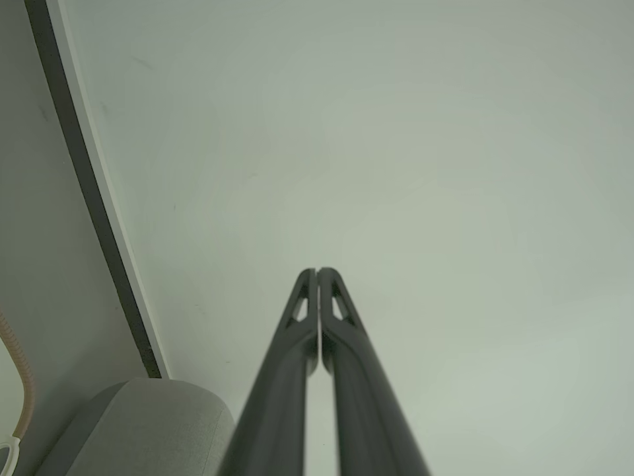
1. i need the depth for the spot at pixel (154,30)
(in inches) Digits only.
22.0
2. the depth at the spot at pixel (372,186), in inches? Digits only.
26.8
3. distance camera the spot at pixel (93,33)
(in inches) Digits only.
22.0
